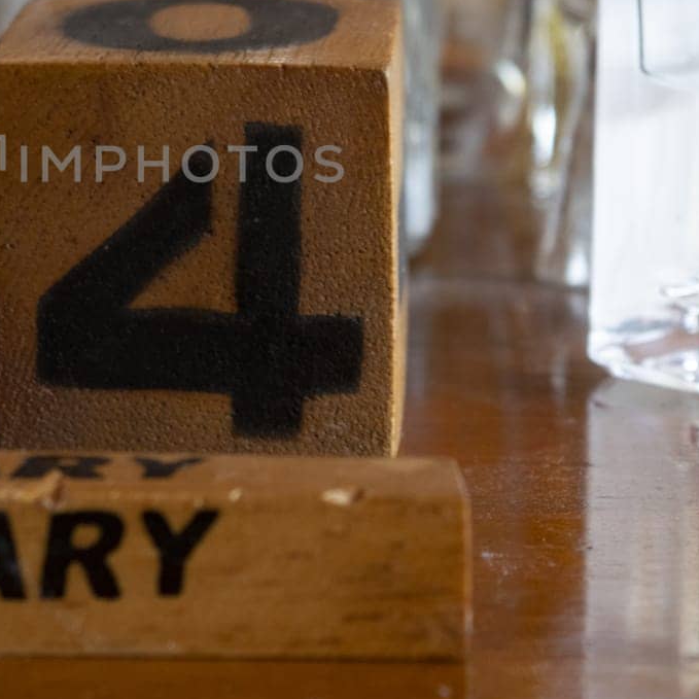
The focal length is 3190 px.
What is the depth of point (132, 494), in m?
0.31
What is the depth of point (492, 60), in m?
0.49
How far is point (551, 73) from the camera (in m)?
0.48
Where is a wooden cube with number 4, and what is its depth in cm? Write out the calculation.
Position in the image: (196, 224)
Endpoints: (193, 0), (199, 449)
Apparent size = √((199 − 193)² + (449 − 0)²) = 449 px
True size ≈ 4.8 cm
Distance = focal length × true size / apparent size = 3190 × 4.8 / 449 = 34.1 cm
